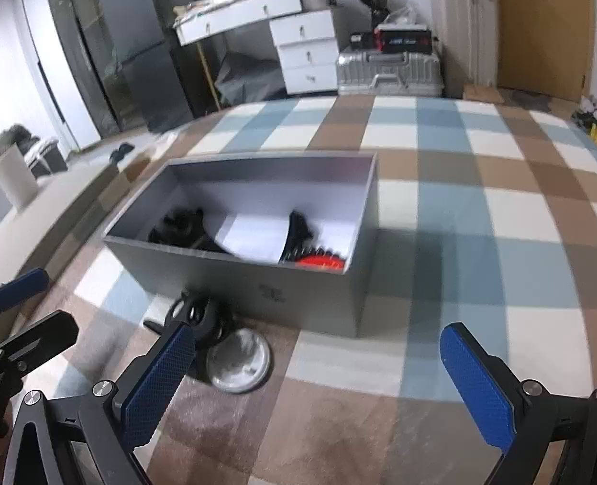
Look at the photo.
camera range to the spot at 349,353: 15.8 centimetres
3D dist the spot at 356,16 to the spot at 349,353: 192.7 centimetres
the spot at 165,138 camera range: 45.6 centimetres
the spot at 354,134 distance from viewpoint: 33.6 centimetres
farther from lens, the spot at 289,453 or the spot at 254,400: the spot at 254,400
lens-to-spot at 206,15 distance: 124.8 centimetres
the spot at 356,16 depth (from camera): 139.1 centimetres
